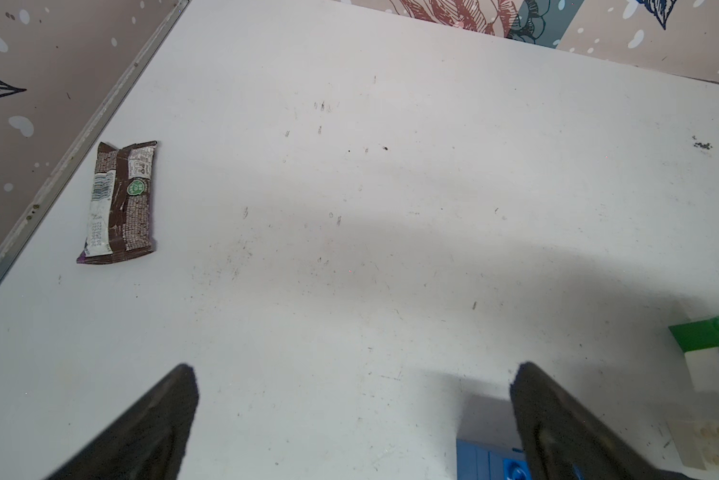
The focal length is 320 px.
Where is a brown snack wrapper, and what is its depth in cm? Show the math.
Location: (117, 240)
Edges: (115, 262), (118, 149)
Span in pixels = √((118 - 115)² + (262 - 149)²) = 113 px
Real span ≈ 11.3 cm
Depth = focal length × real span / span in pixels = 320 × 11.3 / 113 = 32.0 cm
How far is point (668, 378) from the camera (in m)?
0.306
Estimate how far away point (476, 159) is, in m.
0.405
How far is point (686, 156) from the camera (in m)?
0.446
